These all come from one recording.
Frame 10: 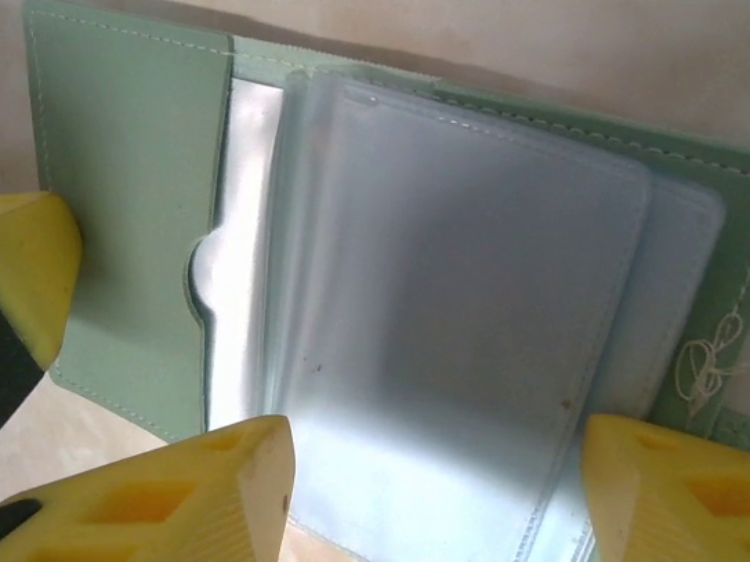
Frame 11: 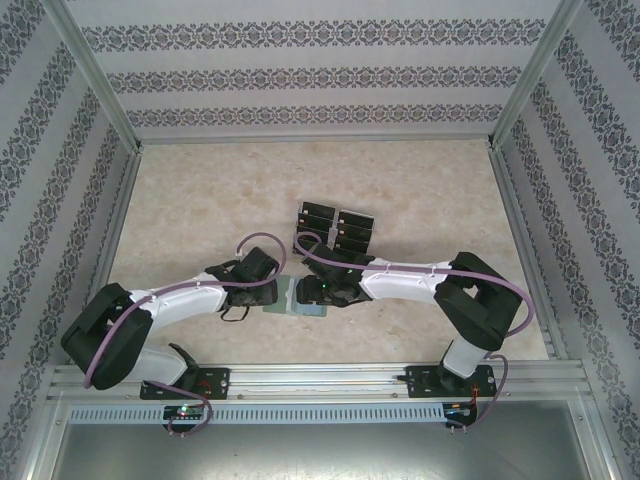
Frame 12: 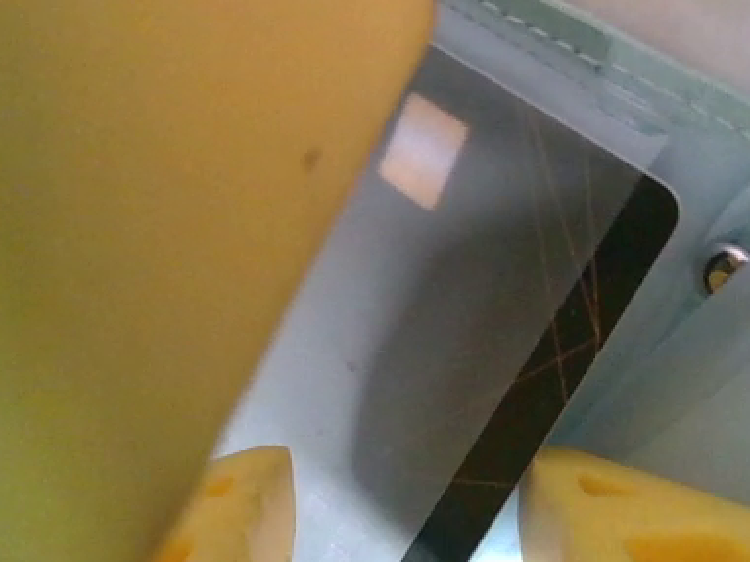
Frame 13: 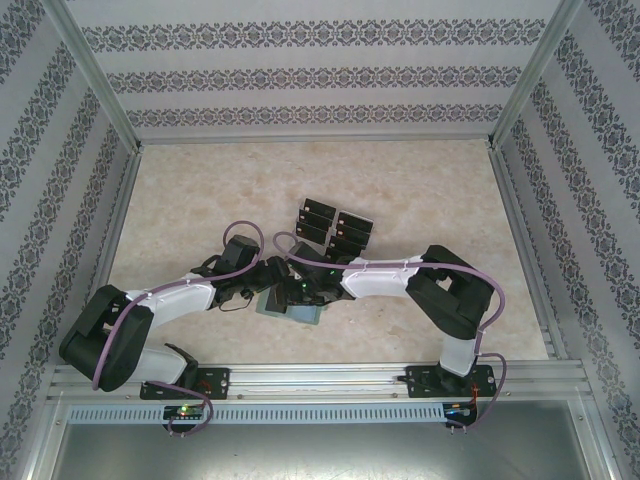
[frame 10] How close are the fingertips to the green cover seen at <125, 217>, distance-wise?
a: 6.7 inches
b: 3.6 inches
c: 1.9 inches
b: 3.6 inches

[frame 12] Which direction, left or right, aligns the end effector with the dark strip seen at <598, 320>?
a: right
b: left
a: right

